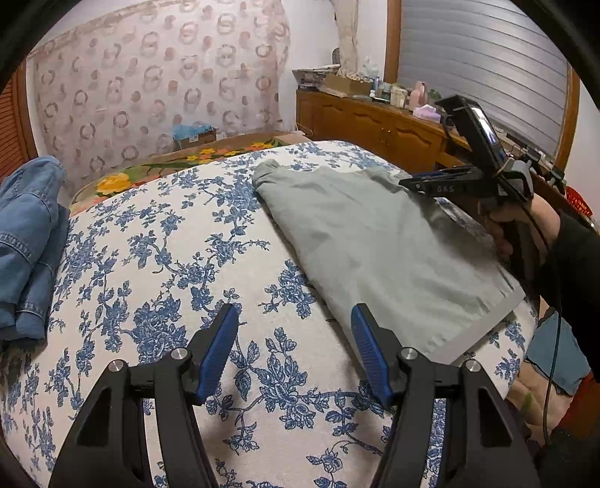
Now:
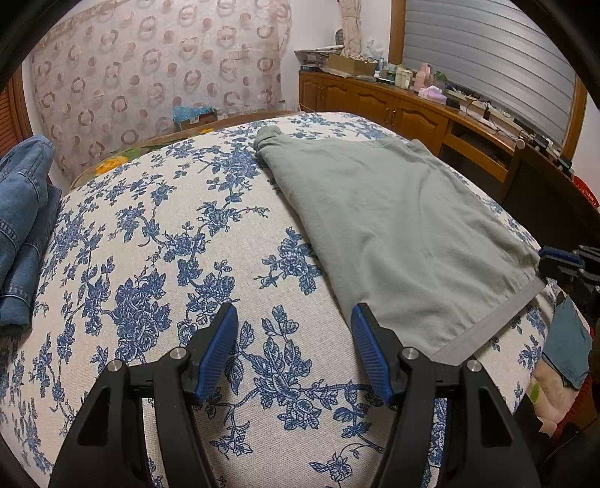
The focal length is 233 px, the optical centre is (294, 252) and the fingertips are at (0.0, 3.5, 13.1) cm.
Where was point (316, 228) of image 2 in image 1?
[311, 259]
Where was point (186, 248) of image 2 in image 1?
[198, 277]
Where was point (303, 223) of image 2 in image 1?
[299, 256]
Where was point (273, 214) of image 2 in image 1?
[273, 247]
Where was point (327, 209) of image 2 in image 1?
[320, 240]
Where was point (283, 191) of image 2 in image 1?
[280, 227]
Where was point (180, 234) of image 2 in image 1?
[191, 263]
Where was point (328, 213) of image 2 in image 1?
[321, 244]
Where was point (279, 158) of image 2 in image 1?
[275, 197]
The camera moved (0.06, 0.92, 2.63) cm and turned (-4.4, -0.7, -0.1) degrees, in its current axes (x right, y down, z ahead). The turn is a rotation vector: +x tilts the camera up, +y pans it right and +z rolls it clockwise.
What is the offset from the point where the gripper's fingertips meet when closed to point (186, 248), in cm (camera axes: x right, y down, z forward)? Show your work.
Match in image 1: (198, 277)
Lens distortion: small
Corrected for the turn = (198, 277) rotated by (4.4, 0.7, 0.1) degrees = (202, 259)
Shift in x = 202 - 186 = 16 px
Pixels from centre = 202 - 294 = -92 px
Depth = (focal length * move right - pixels from centre * move ahead) / shift = (233 * 0.06 - (-92) * 2.63) / 16 = (13.98 - (-241.96)) / 16 = 255.94 / 16 = 16.0 cm
Right of the camera ~ -8.0 cm
Down from the camera ~ -0.3 cm
From the fingertips = (right, down, depth) - fingertips = (-8.0, -0.3, 16.0) - (0.0, 3.5, 13.1) = (-8.0, -3.8, 2.9) cm
Is that point where the fingertips would close? no
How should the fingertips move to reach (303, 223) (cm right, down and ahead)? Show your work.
Match in image 1: (299, 256)
Lens distortion: small
Corrected for the turn = (299, 256) rotated by (4.4, 0.7, 0.1) degrees = (302, 238)
Shift in y = 238 - 223 = 15 px
Pixels from centre = 238 - 252 = -14 px
Depth = (focal length * move down - pixels from centre * move ahead) / shift = (233 * 0.92 - (-14) * 2.63) / 15 = (214.36 - (-36.82)) / 15 = 251.18 / 15 = 16.7 cm
Right of the camera = (x - centre x) * depth / focal length = (303 - 294) * 16.7 / 233 = 0.6 cm
Down from the camera = (y - centre y) * depth / focal length = (223 - 252) * 16.7 / 233 = -2.1 cm
From the fingertips = (right, down, depth) - fingertips = (0.6, -2.1, 16.7) - (0.0, 3.5, 13.1) = (0.6, -5.6, 3.6) cm
Is that point where the fingertips would close? no
